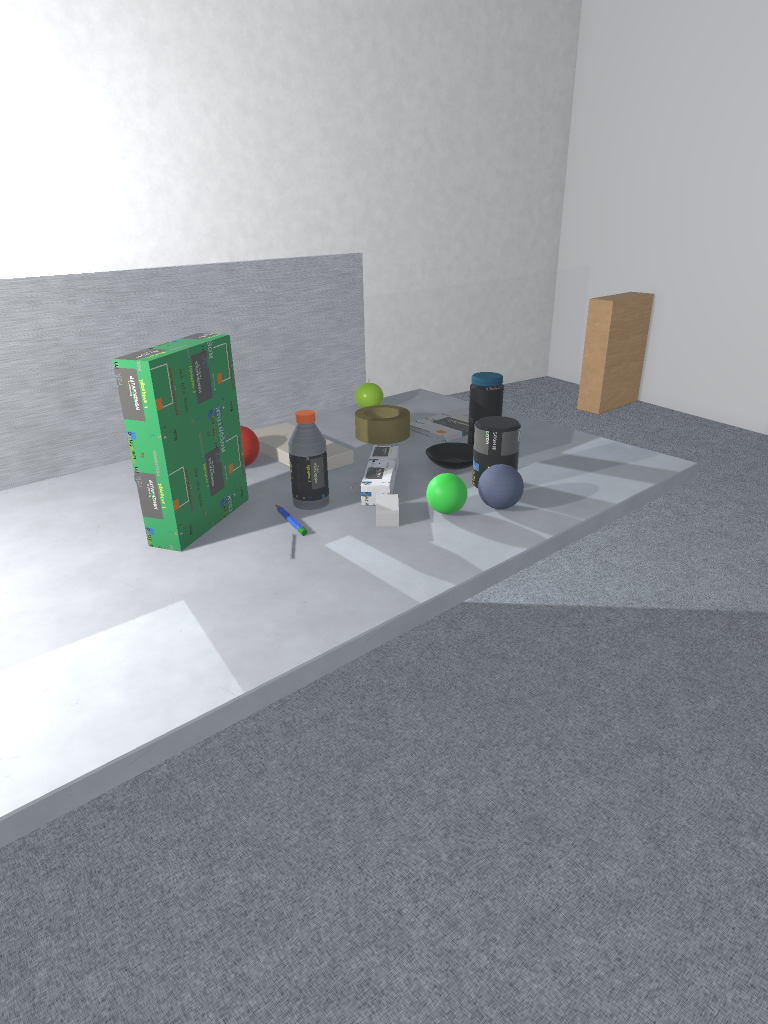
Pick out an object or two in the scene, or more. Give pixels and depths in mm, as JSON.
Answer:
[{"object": "bottle", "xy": [308, 463], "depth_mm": 981}, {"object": "pencil", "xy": [292, 520], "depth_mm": 959}]

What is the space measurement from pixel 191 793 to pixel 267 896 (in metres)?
0.33

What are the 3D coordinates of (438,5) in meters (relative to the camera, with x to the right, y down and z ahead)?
(0.296, -2.751, 3.517)

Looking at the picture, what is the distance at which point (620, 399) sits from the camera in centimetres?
414.4

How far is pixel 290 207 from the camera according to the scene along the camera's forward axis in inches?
137.20

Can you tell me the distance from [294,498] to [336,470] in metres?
0.16

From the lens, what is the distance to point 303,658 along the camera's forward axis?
0.68 metres

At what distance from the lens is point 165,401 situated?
0.82m

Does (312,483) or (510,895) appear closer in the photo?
(312,483)

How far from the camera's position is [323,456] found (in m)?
0.99

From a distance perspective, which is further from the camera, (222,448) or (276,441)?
(276,441)

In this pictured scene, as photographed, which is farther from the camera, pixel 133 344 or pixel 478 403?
pixel 133 344

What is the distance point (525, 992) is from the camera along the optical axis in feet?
3.58

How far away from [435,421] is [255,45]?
279.3 centimetres

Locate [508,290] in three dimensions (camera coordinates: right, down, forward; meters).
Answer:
(0.859, -1.528, 4.466)

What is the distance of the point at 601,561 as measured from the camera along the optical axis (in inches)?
94.13

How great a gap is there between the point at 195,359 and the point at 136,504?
29.7 cm

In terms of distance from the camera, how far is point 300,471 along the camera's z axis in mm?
989
